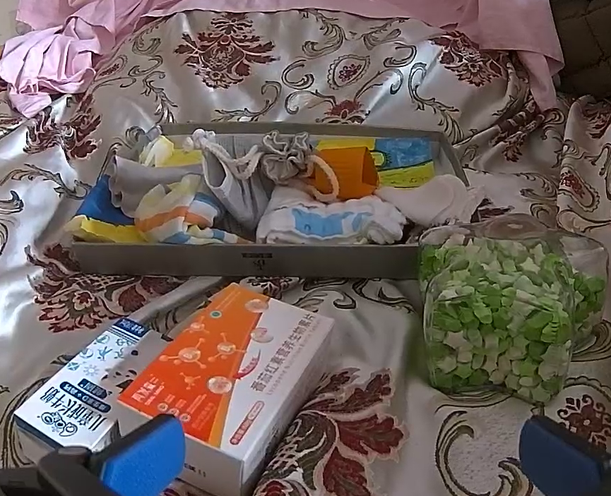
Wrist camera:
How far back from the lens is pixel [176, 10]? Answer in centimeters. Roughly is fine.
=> 83 cm, roughly.
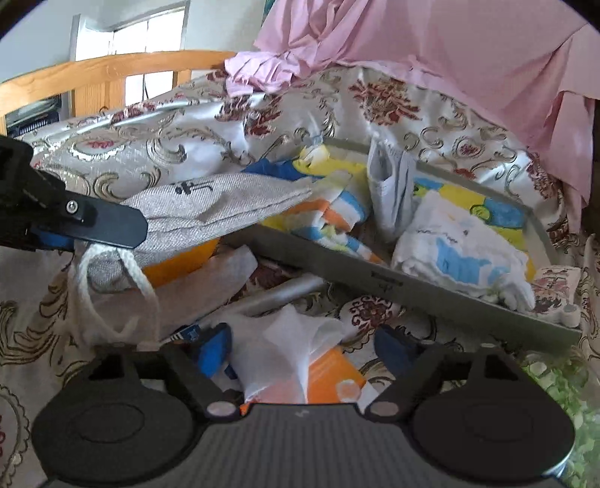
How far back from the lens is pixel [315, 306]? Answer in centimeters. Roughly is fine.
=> 22 cm, roughly.
